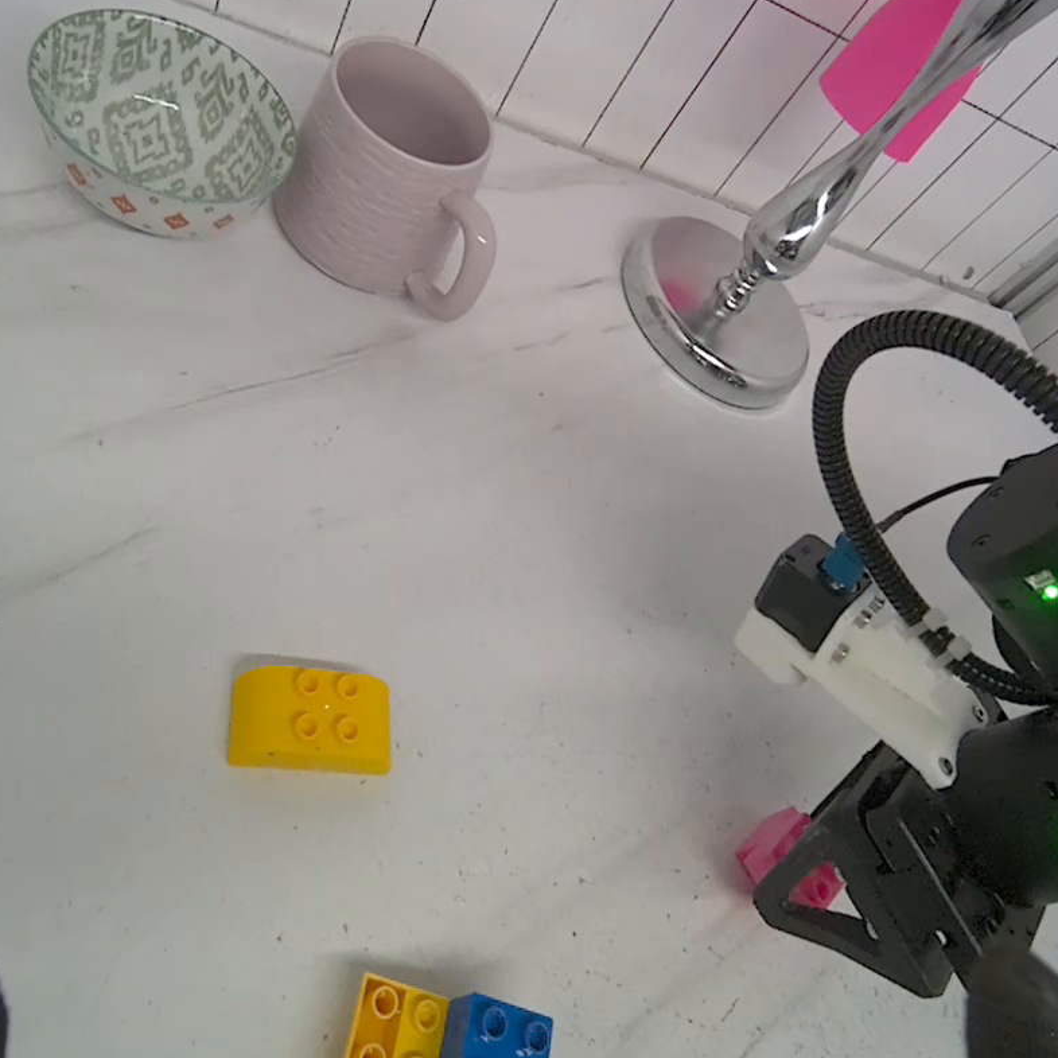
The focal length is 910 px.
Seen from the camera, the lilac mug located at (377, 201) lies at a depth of 44.4 centimeters.
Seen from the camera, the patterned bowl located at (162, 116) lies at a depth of 44.4 centimeters.
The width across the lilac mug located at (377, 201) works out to 9.0 centimeters.
